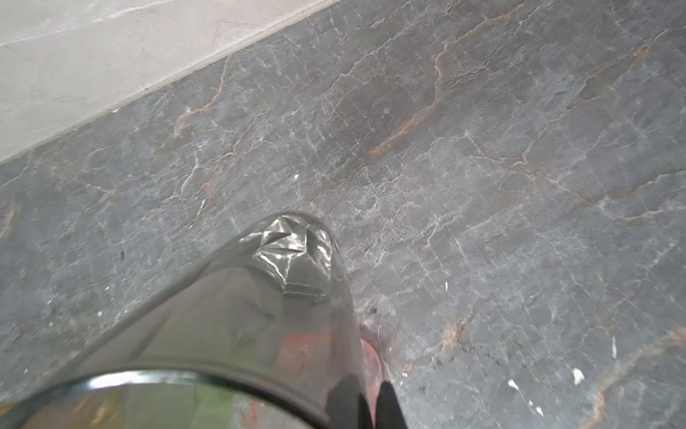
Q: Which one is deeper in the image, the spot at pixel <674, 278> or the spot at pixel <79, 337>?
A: the spot at pixel <79, 337>
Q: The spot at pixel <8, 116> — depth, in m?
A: about 0.431 m
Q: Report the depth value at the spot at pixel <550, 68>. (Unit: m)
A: about 0.270 m
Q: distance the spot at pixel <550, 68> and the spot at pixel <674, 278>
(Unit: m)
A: about 0.184 m
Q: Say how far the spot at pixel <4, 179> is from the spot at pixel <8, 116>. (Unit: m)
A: about 0.089 m
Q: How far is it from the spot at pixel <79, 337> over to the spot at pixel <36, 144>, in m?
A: about 0.252 m
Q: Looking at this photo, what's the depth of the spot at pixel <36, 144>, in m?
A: about 0.460 m
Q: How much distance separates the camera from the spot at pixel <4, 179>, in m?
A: about 0.469 m
